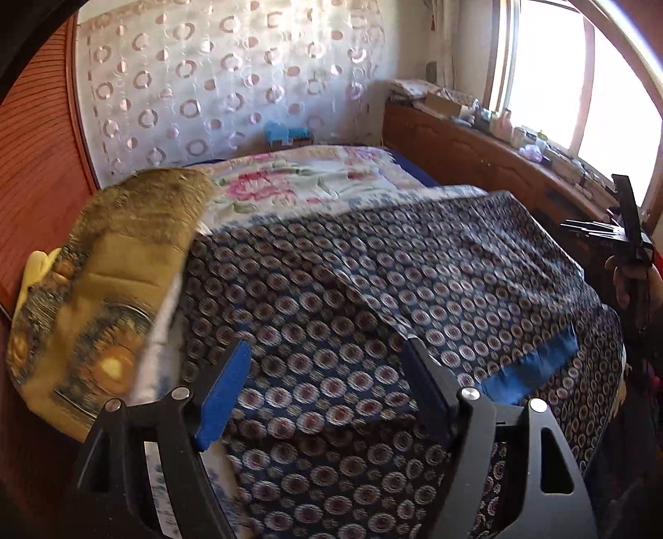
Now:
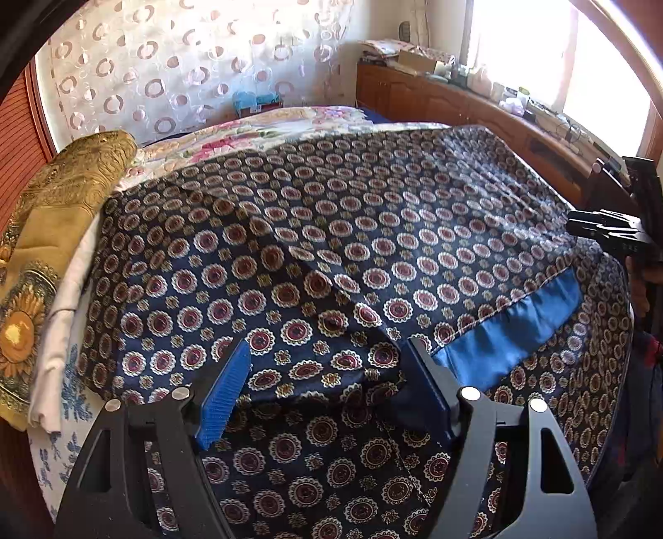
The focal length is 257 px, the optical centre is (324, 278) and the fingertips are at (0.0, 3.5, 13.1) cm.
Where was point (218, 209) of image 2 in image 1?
[318, 275]
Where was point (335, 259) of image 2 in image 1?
[407, 322]
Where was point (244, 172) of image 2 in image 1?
[327, 238]
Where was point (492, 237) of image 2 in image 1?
[512, 302]
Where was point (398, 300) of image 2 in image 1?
[450, 353]
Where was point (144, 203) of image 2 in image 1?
[238, 254]
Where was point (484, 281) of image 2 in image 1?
[504, 338]
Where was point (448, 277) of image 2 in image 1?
[480, 336]
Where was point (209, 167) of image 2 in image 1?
[295, 228]
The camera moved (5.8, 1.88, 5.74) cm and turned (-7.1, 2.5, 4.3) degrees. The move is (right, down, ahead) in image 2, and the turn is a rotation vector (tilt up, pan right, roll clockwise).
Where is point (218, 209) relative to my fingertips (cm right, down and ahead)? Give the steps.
In image 1: (318, 275)
Lens distortion: too large to triangulate
Depth ≈ 17.0 cm
Right of the camera ≈ -7.7 cm
Down from the camera ≈ -5.0 cm
From the fingertips = (right, down, depth) − fingertips = (-7.7, -5.0, 17.0) − (0.0, 3.5, 13.1) = (-7.7, -8.5, 3.9) cm
Would closing now pinch that exact spot? no
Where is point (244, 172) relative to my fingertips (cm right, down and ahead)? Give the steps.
In image 1: (327, 238)
Lens distortion: too large to triangulate
Depth ≈ 20.4 cm
Right of the camera ≈ -7.0 cm
Down from the camera ≈ -9.3 cm
From the fingertips = (right, down, depth) − fingertips = (-7.0, -9.3, 20.4) − (0.0, 3.5, 13.1) = (-7.0, -12.8, 7.3) cm
Would closing now pinch that exact spot? no
